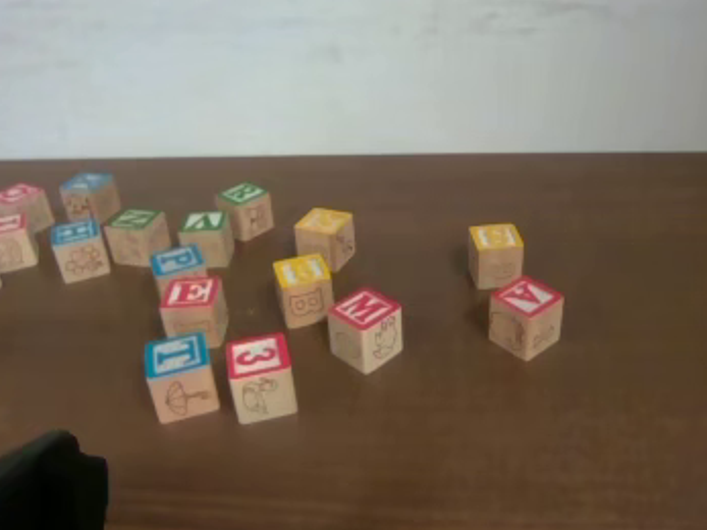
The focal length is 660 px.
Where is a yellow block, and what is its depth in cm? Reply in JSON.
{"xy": [298, 272], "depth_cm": 39.9}
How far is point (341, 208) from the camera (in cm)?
53.7
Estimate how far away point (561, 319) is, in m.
0.375
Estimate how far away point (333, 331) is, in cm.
37.1
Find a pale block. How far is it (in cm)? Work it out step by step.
Pixel: (524, 302)
Edges: (520, 357), (529, 280)
Span in pixels = √((529 − 520)² + (357 − 280)²) = 78 px
Physical span ≈ 4.4 cm
Distance from the camera = focal length × physical span ÷ span in pixels = 660 × 4.4 ÷ 78 = 37.2 cm
